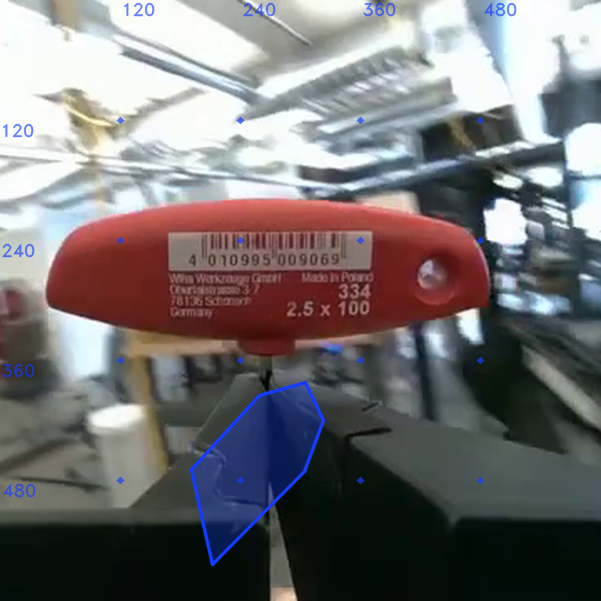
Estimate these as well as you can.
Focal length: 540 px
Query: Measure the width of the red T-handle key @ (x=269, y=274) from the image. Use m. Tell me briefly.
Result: 0.03m, roughly.
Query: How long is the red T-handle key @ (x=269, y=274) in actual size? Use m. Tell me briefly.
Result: 0.08m.
